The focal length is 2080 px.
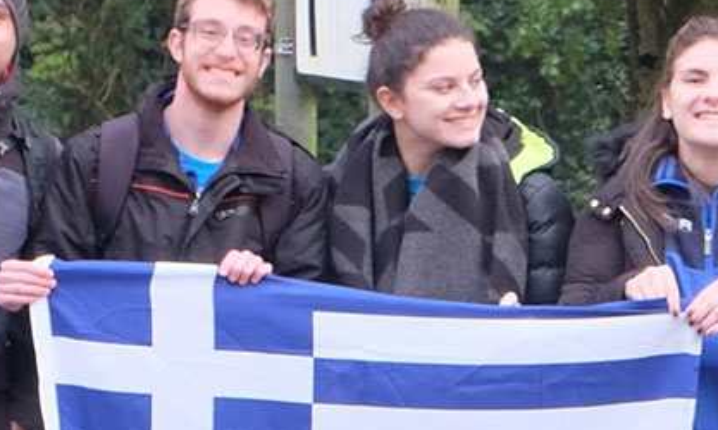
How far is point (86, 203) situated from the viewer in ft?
16.5

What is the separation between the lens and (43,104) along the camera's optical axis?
23.1 m

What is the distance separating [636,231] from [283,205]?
850mm

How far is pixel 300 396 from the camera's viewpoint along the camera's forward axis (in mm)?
4944

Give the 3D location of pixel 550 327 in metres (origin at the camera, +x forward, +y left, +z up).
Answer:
(4.86, -0.45, -0.26)

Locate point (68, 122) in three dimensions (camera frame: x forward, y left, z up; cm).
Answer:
(2208, 311, 98)

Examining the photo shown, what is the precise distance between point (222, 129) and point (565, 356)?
988 mm

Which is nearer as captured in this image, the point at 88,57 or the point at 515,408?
the point at 515,408

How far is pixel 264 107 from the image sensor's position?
18294 millimetres

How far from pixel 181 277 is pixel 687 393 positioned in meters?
1.21

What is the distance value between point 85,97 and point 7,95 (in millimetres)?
14188

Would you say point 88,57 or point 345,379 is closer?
point 345,379

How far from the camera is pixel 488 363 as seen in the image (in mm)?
4893

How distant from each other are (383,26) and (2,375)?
1276 millimetres

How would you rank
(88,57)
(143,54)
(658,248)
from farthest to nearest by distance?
(143,54) → (88,57) → (658,248)

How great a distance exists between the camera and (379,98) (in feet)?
16.6

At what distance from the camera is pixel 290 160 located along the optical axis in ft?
16.6

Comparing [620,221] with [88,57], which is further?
[88,57]

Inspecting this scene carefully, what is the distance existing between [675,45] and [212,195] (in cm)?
116

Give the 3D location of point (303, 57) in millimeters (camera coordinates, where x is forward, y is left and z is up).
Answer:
(4979, 132, 378)

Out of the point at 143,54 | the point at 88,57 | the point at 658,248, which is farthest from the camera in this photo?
the point at 143,54

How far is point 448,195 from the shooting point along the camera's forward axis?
194 inches

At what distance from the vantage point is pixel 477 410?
194 inches
